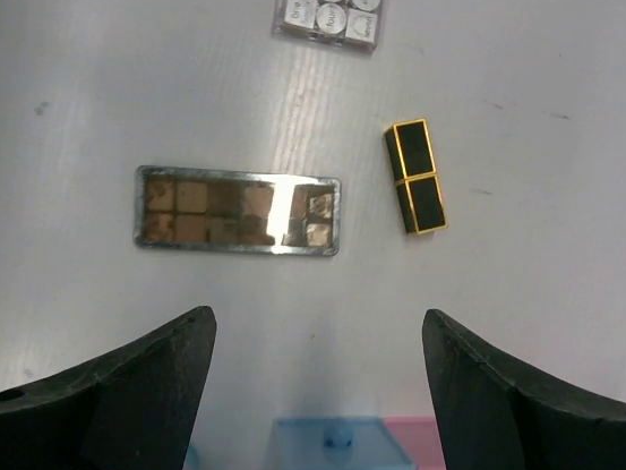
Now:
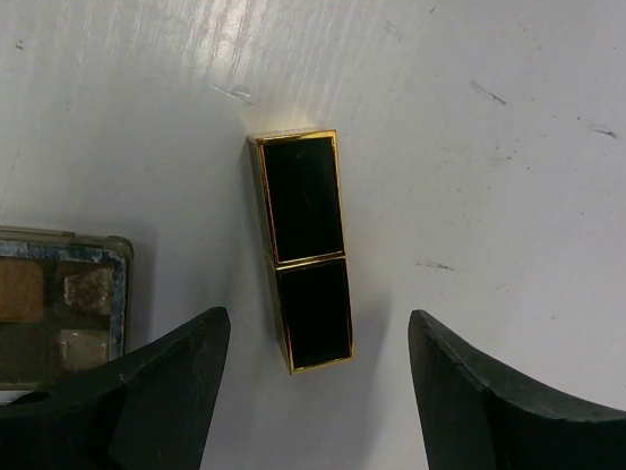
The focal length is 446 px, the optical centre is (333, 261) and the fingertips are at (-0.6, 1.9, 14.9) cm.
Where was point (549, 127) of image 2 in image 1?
[530, 117]
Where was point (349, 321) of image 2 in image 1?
[440, 207]
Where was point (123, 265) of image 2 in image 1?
[337, 189]
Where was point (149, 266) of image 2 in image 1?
[346, 194]
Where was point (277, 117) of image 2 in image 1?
[396, 121]
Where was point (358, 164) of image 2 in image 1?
[436, 138]
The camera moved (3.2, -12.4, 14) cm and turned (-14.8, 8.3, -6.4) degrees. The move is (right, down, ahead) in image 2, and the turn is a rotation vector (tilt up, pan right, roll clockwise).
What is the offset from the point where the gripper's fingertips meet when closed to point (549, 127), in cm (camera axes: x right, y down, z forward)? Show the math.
Same point in image 1: (530, 117)
Lens distortion: small
Without the rotation = (530, 117) rotated by (14.8, -8.3, 6.4) degrees = (497, 10)
Disparity in y = 10 − 127 = -117 px
Pixels from centre = 10 − 261 = -251 px
Depth = (focal length × move down − pixels from centre × move ahead) ÷ disparity = (446 × (-12.4) − (-251) × 14) ÷ (-117) = (-5530.4 − (-3514)) ÷ (-117) = -2016.4 ÷ (-117) = 17.2 cm
Right of the camera ≈ 8.5 cm
Down from the camera ≈ -5.3 cm
From the fingertips = (right, down, depth) − fingertips = (8.5, -5.3, 17.2) − (-0.6, 1.9, 14.9) = (9.1, -7.2, 2.3) cm
Would closing now pinch that exact spot? no
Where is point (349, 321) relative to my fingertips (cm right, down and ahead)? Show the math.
Same point in image 1: (440, 207)
Lens distortion: small
Without the rotation = (440, 207) rotated by (14.8, -8.3, 6.4) degrees = (390, 96)
Disparity in y = 96 − 321 = -225 px
Pixels from centre = 96 − 261 = -165 px
Depth = (focal length × move down − pixels from centre × move ahead) ÷ disparity = (446 × (-12.4) − (-165) × 14) ÷ (-225) = (-5530.4 − (-2310)) ÷ (-225) = -3220.4 ÷ (-225) = 14.3 cm
Right of the camera = (x − centre x) × depth ÷ focal length = (349 − 333) × 14.3 ÷ 446 = 0.5 cm
Down from the camera = (y − centre y) × depth ÷ focal length = (321 − 261) × 14.3 ÷ 446 = 1.9 cm
From the fingertips = (right, down, depth) − fingertips = (0.5, 1.9, 14.3) − (-0.6, 1.9, 14.9) = (1.1, 0.0, -0.6) cm
Would closing now pinch that exact spot? yes
